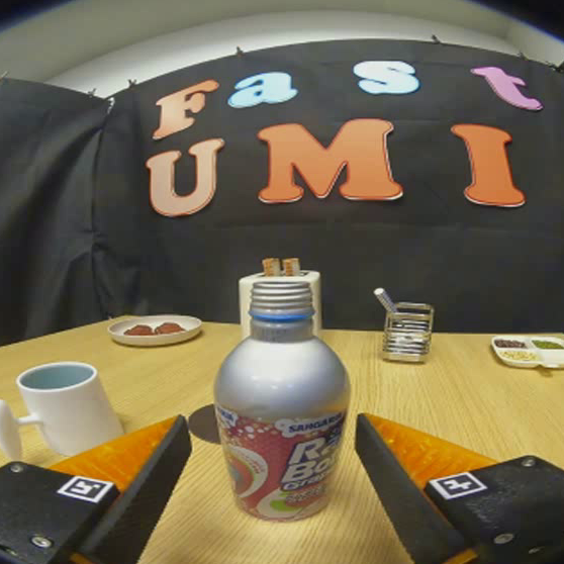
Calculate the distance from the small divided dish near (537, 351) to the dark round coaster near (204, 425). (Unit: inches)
22.3 in
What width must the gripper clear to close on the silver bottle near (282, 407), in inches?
2.5 in
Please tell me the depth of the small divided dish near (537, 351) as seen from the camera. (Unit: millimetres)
439 mm
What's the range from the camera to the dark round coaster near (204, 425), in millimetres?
328 mm
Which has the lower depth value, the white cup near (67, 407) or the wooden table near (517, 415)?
The white cup
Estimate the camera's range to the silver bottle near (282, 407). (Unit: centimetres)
13.9 cm
